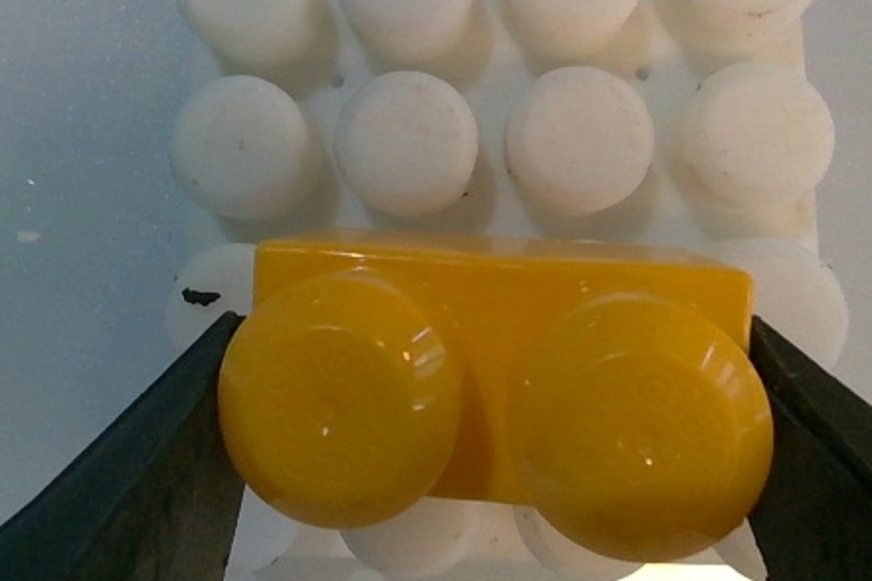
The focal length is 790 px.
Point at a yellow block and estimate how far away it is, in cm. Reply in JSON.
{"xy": [570, 380], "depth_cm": 7.7}
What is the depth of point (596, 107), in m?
0.142
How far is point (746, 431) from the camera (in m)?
0.076
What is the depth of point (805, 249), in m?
0.137
